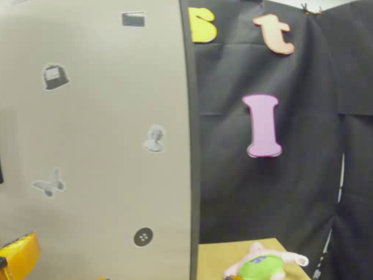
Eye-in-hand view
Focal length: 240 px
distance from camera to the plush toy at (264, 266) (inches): 22.1
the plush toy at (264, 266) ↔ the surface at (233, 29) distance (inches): 45.2
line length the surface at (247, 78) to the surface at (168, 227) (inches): 33.8
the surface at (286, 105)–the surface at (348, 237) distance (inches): 32.2
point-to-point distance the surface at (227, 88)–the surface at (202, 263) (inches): 32.4
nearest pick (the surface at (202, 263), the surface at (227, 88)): surface at (202, 263)
